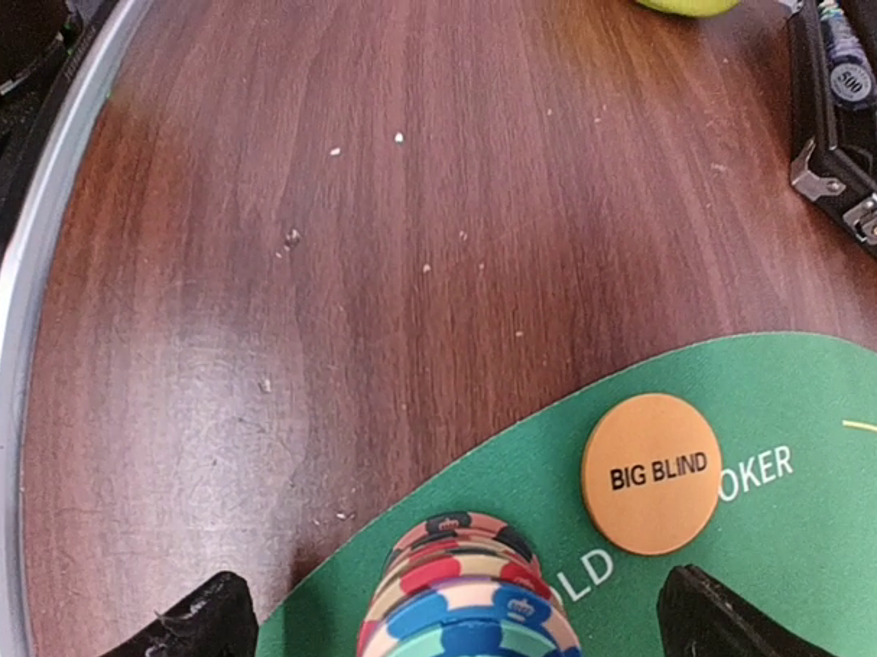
(1) Looking at the image, how far left or right of the fingertips is the orange BIG BLIND disc (inches)? Tell me briefly.
Solution: Roughly 2in to the right.
(2) Is the orange BIG BLIND disc still farther away than 4.3in along the line the tool tip is pointing? Return a boolean.
Solution: false
(3) how much to nudge the hand left or right for the black case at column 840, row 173
[inches] Tell me briefly.
Solution: 7in to the right or so.
